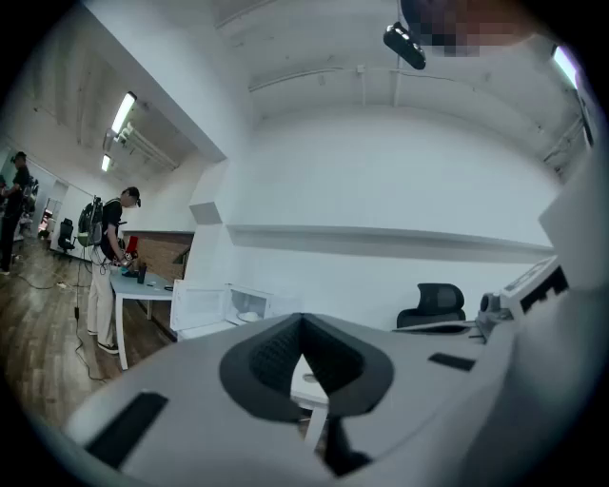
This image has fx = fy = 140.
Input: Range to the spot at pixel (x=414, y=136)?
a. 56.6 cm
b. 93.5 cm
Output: b
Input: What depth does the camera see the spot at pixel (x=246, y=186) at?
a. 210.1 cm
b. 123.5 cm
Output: b
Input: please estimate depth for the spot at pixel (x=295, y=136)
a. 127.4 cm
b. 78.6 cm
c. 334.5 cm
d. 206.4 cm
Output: a
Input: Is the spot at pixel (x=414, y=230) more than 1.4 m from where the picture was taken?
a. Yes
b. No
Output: b
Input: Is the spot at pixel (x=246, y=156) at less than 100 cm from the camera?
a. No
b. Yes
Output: a
